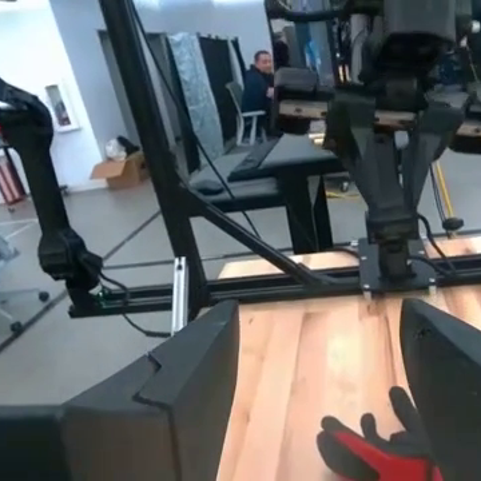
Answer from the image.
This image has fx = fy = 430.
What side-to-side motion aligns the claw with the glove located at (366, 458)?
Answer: Right: 6.8 cm
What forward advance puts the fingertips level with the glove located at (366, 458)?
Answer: 20.4 cm
